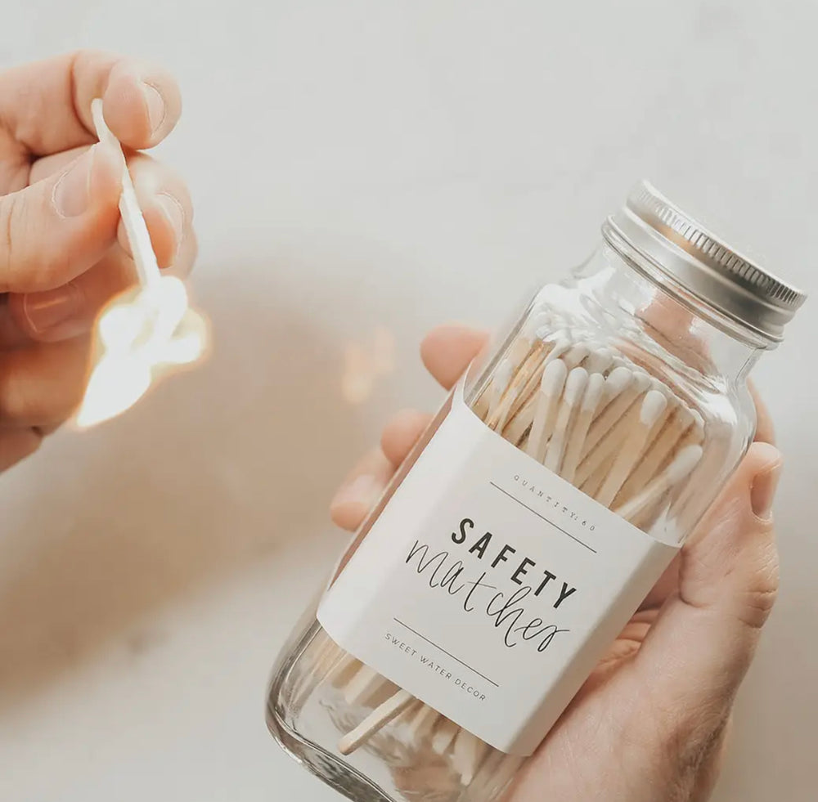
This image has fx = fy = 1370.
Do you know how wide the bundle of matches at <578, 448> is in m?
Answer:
I'd estimate 0.045m.
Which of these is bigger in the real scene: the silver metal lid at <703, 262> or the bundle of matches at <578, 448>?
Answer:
That would be the bundle of matches.
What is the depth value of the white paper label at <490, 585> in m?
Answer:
About 0.295m.
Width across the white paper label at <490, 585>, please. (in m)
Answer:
roughly 0.071m
